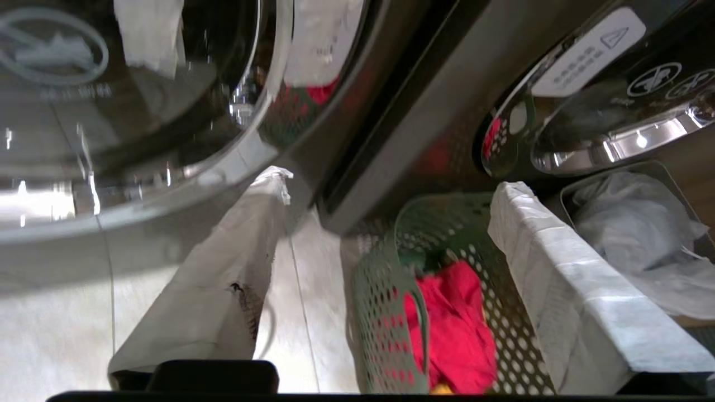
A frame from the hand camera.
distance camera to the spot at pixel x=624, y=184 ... 28.4 in
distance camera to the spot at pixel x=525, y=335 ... 24.1 in
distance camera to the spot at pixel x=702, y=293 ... 24.3 in
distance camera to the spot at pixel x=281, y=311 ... 28.8 in
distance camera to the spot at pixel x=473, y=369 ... 23.5 in
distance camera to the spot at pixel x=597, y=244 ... 25.1 in
